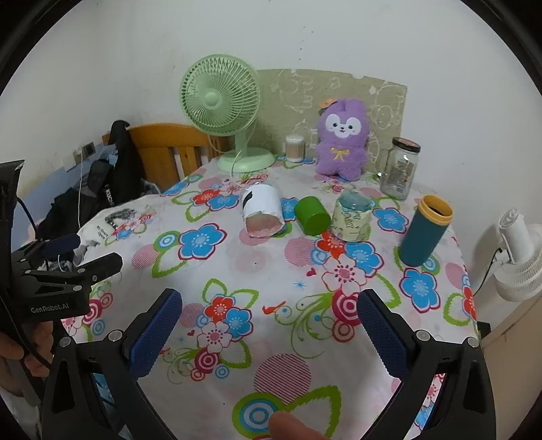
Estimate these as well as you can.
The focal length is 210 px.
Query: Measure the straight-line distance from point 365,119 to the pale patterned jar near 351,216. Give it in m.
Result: They're about 0.323 meters apart.
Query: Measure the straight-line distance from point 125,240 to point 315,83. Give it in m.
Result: They're about 0.613 meters apart.
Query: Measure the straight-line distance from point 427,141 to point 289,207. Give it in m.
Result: They're about 0.454 meters apart.
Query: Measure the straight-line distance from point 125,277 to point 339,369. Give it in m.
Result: They're about 0.339 meters apart.
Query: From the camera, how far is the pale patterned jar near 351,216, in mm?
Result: Somewhere near 294 millimeters.
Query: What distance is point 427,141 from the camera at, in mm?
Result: The depth is 423 millimeters.
